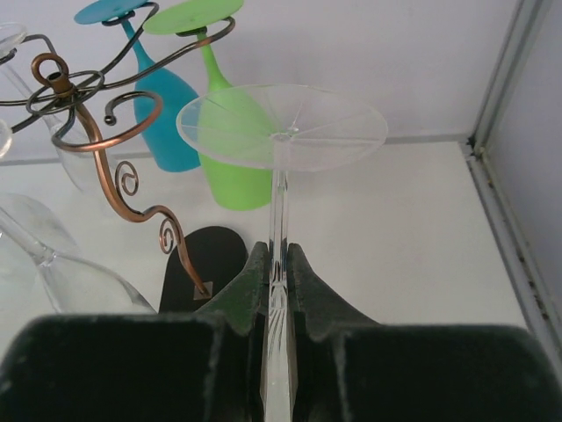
> Between the surface at column 252, row 199 and the surface at column 27, row 135, what's the distance? Reply in plain English.
Around 67.7 cm, point to point.
> ok so the surface at column 27, row 135 and the surface at column 518, row 116, which one is further away from the camera in this shot
Reply in plain English.
My answer is the surface at column 27, row 135.
> Tell me the distance between the camera and the surface at column 252, row 199. Reply in plain English.
The depth is 32.8 cm.
> I want the one farther from the camera, the surface at column 53, row 199 or the surface at column 224, row 271. Reply in plain English.
The surface at column 53, row 199 is farther.
> What is the distance between the surface at column 518, row 116 and the surface at column 112, row 295, measured point to point? Reply in plain English.
Close to 57.4 cm.
